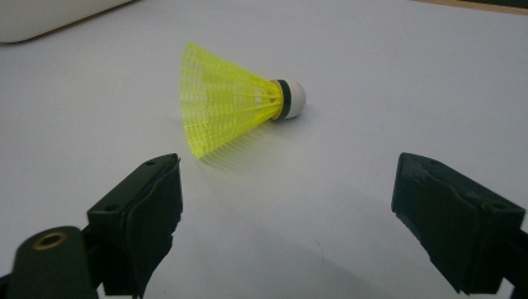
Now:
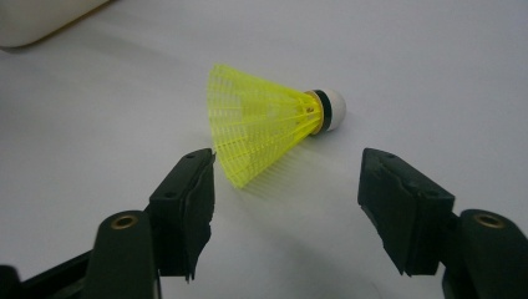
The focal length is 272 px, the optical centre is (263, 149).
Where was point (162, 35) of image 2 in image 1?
[151, 40]
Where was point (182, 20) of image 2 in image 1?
[171, 29]
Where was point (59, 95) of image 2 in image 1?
[45, 82]
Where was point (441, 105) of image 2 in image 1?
[393, 103]
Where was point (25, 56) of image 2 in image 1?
[18, 51]
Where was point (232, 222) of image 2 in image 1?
[192, 189]
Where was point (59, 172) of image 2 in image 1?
[33, 145]
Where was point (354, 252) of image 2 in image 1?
[302, 216]
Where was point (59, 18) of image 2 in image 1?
[56, 20]
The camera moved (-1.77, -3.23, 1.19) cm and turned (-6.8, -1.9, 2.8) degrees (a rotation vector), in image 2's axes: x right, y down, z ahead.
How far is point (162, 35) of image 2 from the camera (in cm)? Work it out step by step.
Match in image 1: (151, 40)
Lens distortion: small
Without the rotation = (151, 40) rotated by (6.8, 1.9, -2.8) degrees = (149, 8)
Shift in y = 8 - 35 = -27 px
Pixels from centre = 8 - 149 = -141 px
Depth = (focal length * move down - pixels from centre * move ahead) / shift = (272 * (-3.23) - (-141) * 1.19) / (-27) = (-878.56 - (-167.79)) / (-27) = -710.77 / (-27) = 26.3 cm
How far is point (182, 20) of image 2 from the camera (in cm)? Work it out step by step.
Match in image 1: (171, 29)
Lens distortion: small
Without the rotation = (171, 29) rotated by (6.8, 1.9, -2.8) degrees = (169, -5)
Shift in y = -5 - 20 = -25 px
Pixels from centre = -5 - 149 = -154 px
Depth = (focal length * move down - pixels from centre * move ahead) / shift = (272 * (-3.23) - (-154) * 1.19) / (-25) = (-878.56 - (-183.26)) / (-25) = -695.3 / (-25) = 27.8 cm
